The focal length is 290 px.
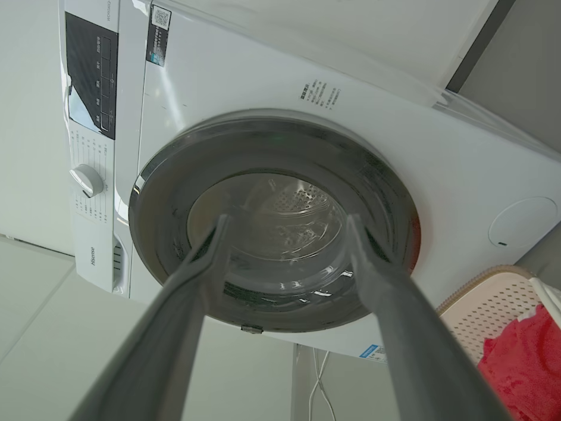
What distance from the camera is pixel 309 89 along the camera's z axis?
0.380 meters

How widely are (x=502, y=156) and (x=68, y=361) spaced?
4.648 ft

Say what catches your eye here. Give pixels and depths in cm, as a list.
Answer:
- door (162, 234): 51.1 cm

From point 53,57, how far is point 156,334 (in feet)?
3.770

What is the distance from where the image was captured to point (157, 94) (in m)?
0.401

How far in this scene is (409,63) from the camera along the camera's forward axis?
86.6cm

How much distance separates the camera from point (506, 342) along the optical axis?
1.530 ft

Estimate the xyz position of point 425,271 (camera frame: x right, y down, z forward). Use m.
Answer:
(0.275, 0.116, 0.556)

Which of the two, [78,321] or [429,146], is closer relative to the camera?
[429,146]

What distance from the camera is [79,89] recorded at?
0.419m

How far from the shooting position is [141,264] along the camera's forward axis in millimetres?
604

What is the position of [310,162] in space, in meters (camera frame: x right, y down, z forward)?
(0.041, -0.065, 0.400)

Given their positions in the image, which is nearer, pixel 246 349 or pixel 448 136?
pixel 448 136

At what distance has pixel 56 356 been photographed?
106.1cm

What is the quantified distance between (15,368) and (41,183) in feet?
2.231

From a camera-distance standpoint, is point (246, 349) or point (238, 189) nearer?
point (238, 189)

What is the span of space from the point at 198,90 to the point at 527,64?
2.513 feet

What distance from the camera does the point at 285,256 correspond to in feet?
2.058
